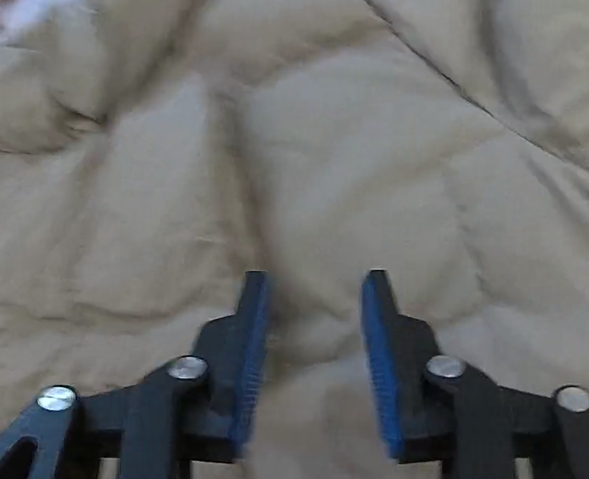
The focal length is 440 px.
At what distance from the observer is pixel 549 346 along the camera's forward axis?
113 millimetres

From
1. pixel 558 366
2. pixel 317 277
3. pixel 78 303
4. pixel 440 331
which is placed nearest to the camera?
pixel 558 366

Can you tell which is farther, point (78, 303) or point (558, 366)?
point (78, 303)

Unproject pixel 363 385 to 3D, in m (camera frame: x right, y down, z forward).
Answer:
(0.022, 0.049, 0.140)

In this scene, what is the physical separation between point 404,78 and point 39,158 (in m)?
0.219

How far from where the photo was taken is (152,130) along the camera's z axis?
18.6 centimetres

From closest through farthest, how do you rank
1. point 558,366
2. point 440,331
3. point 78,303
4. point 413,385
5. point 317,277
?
point 413,385 → point 558,366 → point 440,331 → point 317,277 → point 78,303

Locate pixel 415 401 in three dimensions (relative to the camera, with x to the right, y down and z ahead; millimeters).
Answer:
(22, 31, 75)

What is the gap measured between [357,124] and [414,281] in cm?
6.4

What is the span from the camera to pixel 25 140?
241 millimetres

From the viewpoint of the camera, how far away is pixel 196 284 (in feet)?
0.543

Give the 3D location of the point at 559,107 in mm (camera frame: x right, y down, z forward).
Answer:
(91, -42, 124)

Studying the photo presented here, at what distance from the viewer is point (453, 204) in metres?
0.140

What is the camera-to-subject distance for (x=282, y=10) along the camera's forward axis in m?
0.184

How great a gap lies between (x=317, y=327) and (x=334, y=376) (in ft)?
0.061

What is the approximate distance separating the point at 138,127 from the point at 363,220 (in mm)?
114

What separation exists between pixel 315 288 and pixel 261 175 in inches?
2.14

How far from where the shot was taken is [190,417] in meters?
0.074

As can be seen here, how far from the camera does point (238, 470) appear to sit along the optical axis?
151 millimetres

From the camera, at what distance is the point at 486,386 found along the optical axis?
0.072 meters

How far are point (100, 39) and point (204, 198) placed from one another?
0.132m

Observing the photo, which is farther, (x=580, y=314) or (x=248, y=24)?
(x=248, y=24)

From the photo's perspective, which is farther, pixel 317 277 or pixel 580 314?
pixel 317 277
